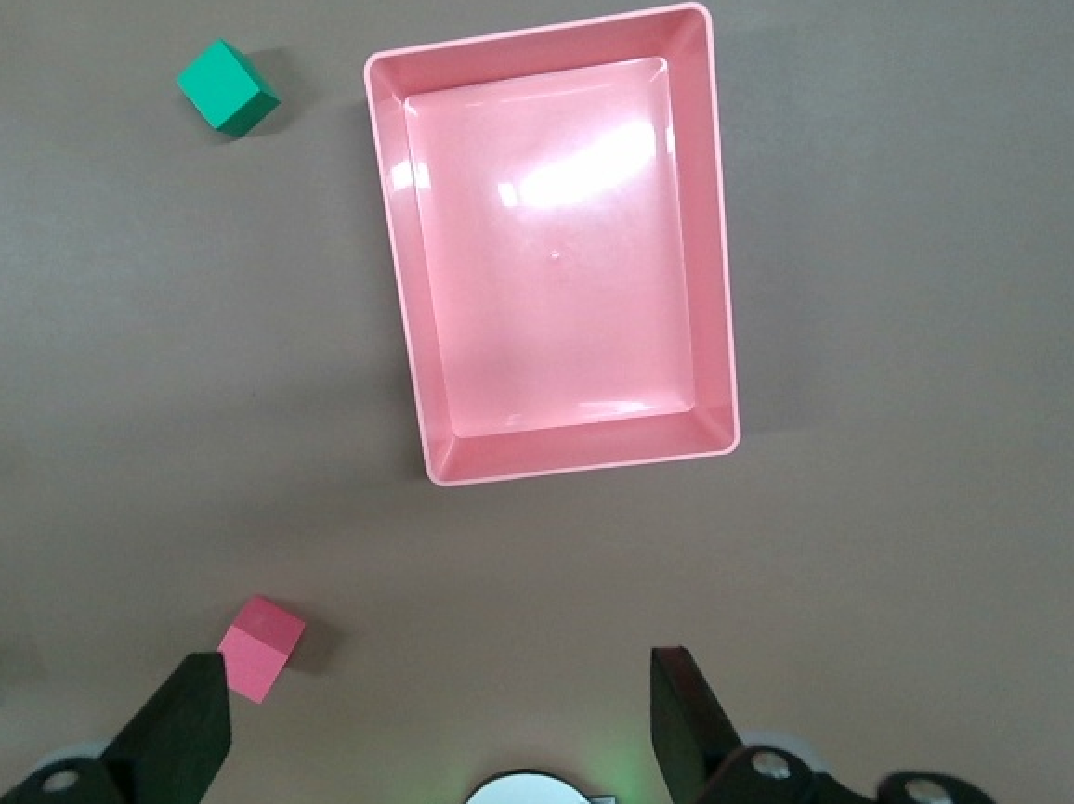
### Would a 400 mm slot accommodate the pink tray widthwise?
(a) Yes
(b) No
a

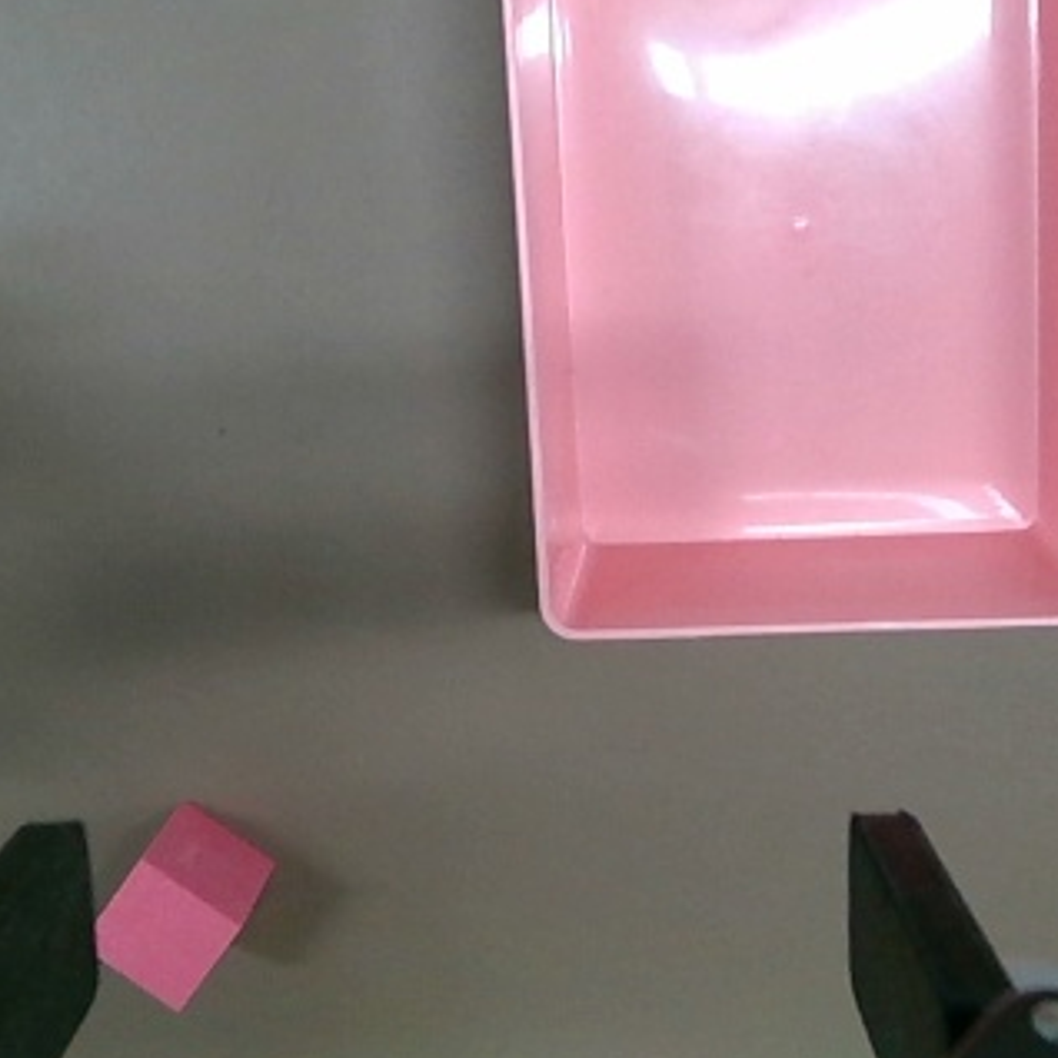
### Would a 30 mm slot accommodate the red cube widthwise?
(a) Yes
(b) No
b

